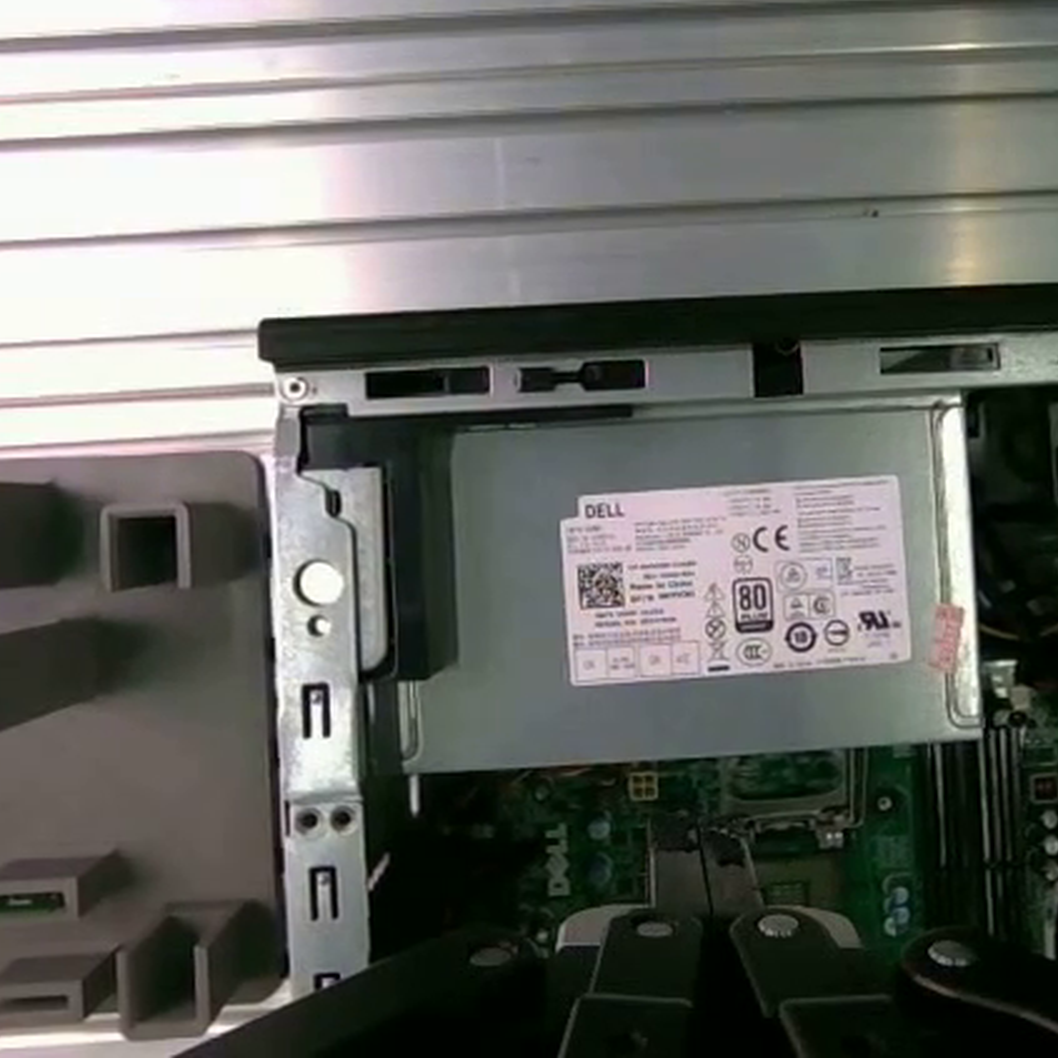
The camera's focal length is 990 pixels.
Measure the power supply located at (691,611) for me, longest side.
0.150m
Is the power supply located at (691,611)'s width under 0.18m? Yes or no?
Yes
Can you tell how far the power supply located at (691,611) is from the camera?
0.222m
